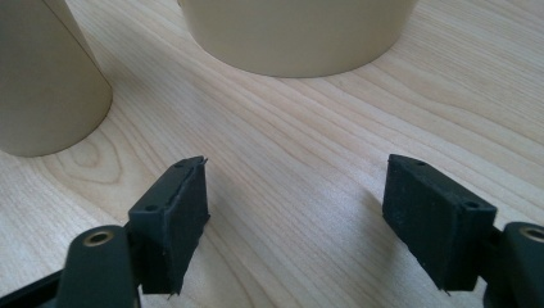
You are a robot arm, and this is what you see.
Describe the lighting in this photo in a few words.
Soft, fairly even light
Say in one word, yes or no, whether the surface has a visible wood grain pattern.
Yes
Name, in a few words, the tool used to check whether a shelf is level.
A spirit level
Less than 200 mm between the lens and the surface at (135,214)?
yes
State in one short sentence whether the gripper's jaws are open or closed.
The gripper's jaws are open.
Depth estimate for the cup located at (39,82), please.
The distance from the camera to the cup located at (39,82) is 96 mm.
